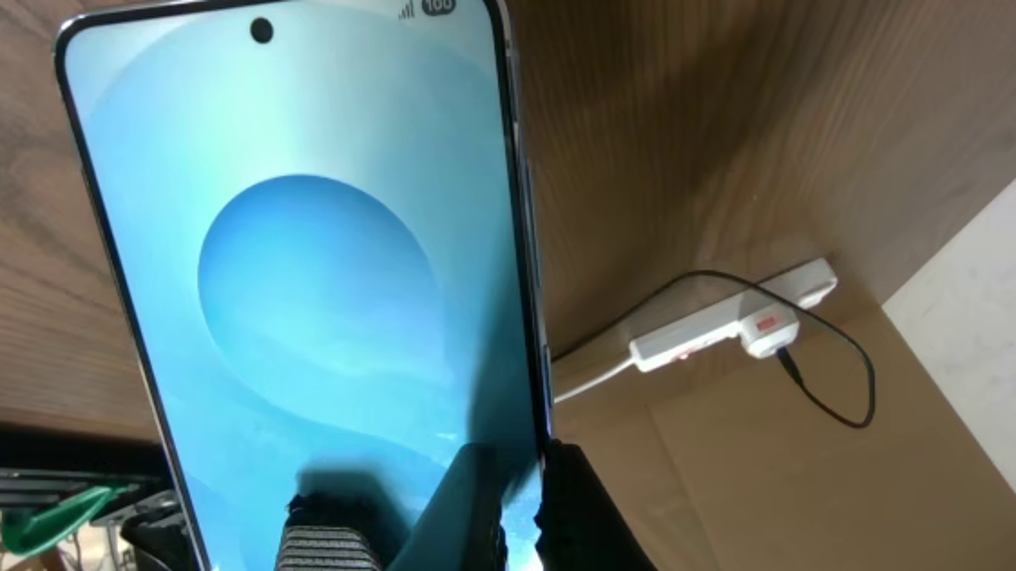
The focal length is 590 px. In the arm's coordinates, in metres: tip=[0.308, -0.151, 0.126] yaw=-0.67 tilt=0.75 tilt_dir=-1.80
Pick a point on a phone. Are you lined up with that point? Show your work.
Phone: at (294, 111)
Where the gripper would land if lowered straight down: (527, 475)
Gap right in the image ≈ -0.013 m
Gap up in the image ≈ 0.038 m
Image right, in the arm's axes = (cos(yaw), sin(yaw)) = (cos(-0.67), sin(-0.67)) = (0.784, -0.621)
Image up, in the arm's axes = (-sin(yaw), cos(yaw)) = (0.621, 0.784)
Move = gap right × image right + gap up × image up = -0.013 × (0.784, -0.621) + 0.038 × (0.621, 0.784) = (0.013, 0.038) m
Target = tip + move = (0.308, -0.151) + (0.013, 0.038) = (0.321, -0.113) m
Distance to move = √(0.013² + 0.038²) = 0.040 m
Lined up (within 0.02 m)? 0.040 ≥ 0.02, so no
